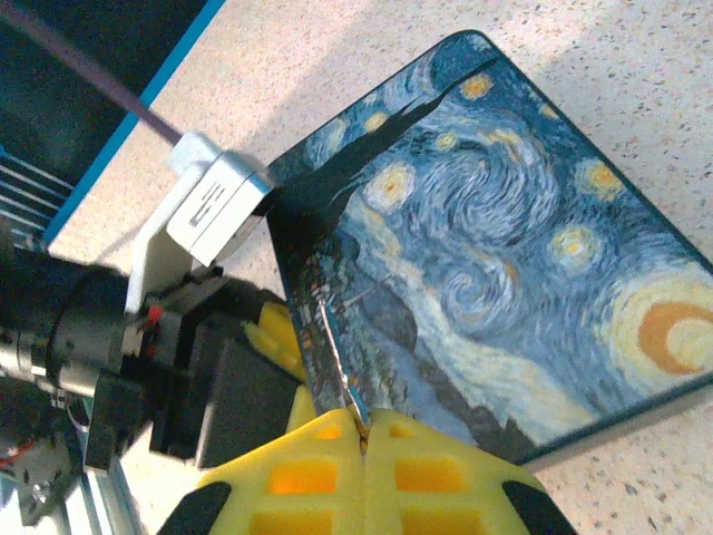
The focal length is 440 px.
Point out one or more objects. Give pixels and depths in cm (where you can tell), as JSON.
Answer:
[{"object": "key", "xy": [338, 358]}, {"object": "box", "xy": [502, 256], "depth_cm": 14.8}]

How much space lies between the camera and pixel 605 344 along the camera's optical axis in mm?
123

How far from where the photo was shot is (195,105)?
1.606 feet

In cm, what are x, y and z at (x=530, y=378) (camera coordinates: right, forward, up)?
(5.1, 13.0, -3.2)

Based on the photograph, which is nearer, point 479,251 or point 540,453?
point 540,453

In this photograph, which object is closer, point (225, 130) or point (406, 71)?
point (406, 71)

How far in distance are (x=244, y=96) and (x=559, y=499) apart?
16.70 inches

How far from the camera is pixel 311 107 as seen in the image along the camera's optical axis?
0.369 metres

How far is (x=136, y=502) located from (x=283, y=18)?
46.2 centimetres

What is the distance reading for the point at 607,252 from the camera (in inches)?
5.16

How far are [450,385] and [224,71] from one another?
464 mm

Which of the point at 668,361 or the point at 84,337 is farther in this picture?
the point at 84,337

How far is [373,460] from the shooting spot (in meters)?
0.069

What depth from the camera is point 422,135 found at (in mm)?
187

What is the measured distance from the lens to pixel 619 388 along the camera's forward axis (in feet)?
0.384

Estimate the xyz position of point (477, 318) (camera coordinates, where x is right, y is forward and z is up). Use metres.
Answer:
(0.040, 0.145, -0.015)

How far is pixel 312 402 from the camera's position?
0.561ft

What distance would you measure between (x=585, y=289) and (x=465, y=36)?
0.131 meters
